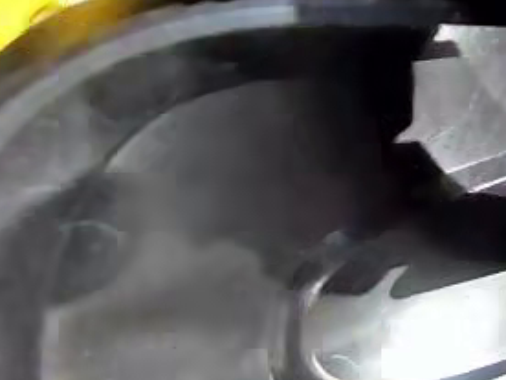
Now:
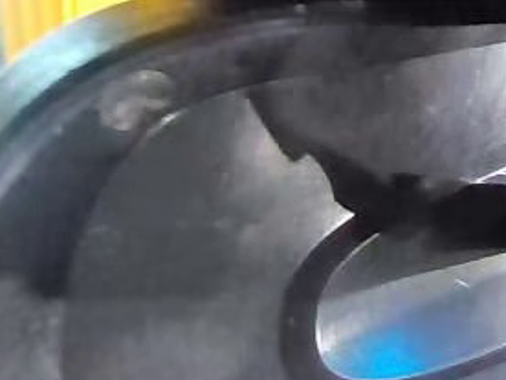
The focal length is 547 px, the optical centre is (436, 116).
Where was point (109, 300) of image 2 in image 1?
moved
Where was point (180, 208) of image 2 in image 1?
moved
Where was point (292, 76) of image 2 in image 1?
moved
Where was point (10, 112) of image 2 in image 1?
moved
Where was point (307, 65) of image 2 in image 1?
moved
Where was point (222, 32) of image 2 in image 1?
moved
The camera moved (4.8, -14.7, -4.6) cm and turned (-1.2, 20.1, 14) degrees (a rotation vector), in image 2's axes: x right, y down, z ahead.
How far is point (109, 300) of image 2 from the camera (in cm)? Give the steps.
In image 1: it moved, so can't triangulate
Depth ≈ 8.1 cm
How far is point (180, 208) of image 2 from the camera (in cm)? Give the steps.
In image 1: it moved, so can't triangulate
Depth ≈ 8.2 cm
